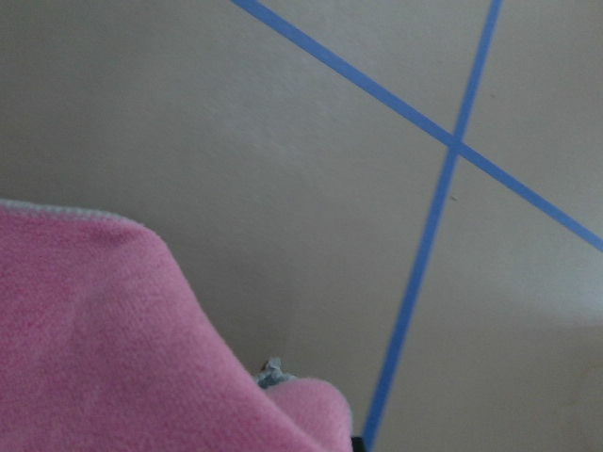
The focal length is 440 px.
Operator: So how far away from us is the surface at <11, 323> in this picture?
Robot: That's 17.2 centimetres.
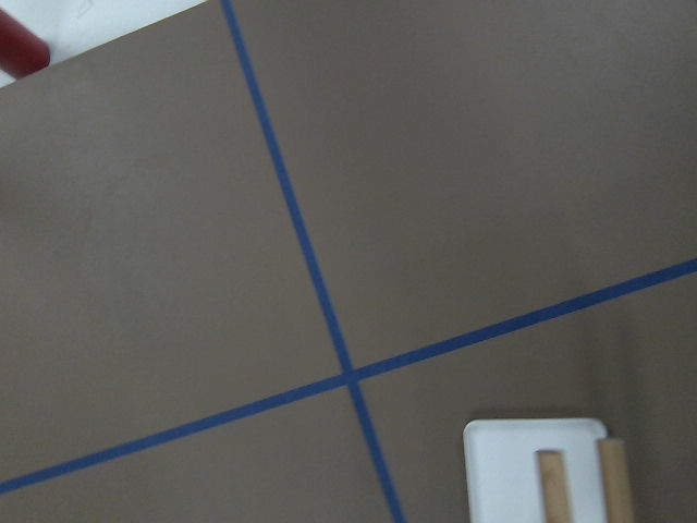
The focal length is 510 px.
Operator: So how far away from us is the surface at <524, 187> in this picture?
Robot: That's 43.3 centimetres.
